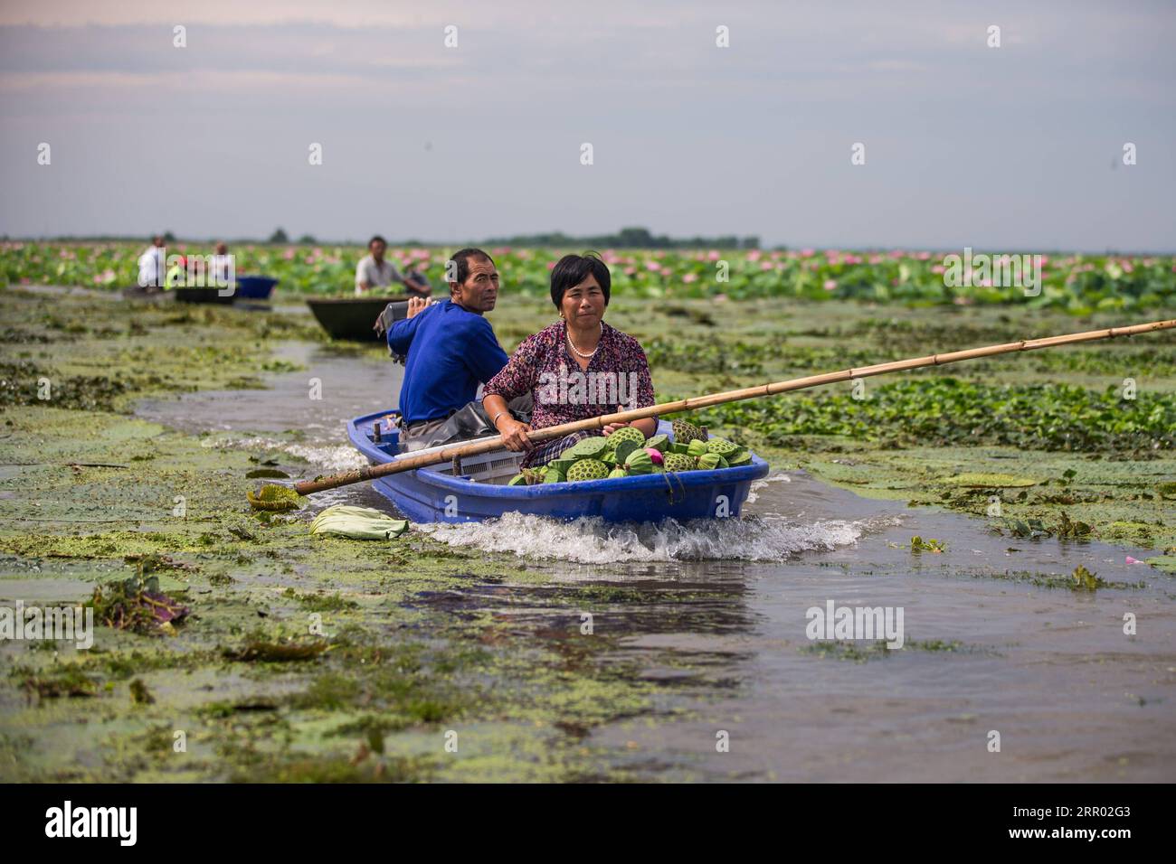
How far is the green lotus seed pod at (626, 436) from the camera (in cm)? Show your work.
Opposite edges: (606, 437), (645, 436)
Real size ≈ 17.9 cm
Size in pixels = sqrt((645 - 606)^2 + (437 - 436)^2) = 39 px
Focal length ≈ 1360 px
Distance from the camera = focal length * real size / size in pixels = 1360 * 17.9 / 39 = 624.2 cm
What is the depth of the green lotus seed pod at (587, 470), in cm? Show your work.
Opposite edges: (566, 473), (609, 470)
Real size ≈ 19.8 cm
Size in pixels = sqrt((609 - 566)^2 + (473 - 470)^2) = 43 px
Distance from the camera = focal length * real size / size in pixels = 1360 * 19.8 / 43 = 626.2 cm
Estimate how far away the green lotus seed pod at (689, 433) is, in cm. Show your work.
Opposite edges: (671, 429), (708, 436)
Real size ≈ 18.4 cm
Size in pixels = sqrt((708 - 671)^2 + (436 - 429)^2) = 38 px
Distance from the camera = focal length * real size / size in pixels = 1360 * 18.4 / 38 = 658.5 cm
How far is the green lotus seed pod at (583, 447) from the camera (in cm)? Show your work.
Opposite edges: (562, 452), (607, 449)
Real size ≈ 20.5 cm
Size in pixels = sqrt((607 - 562)^2 + (452 - 449)^2) = 45 px
Distance from the camera = focal length * real size / size in pixels = 1360 * 20.5 / 45 = 619.6 cm
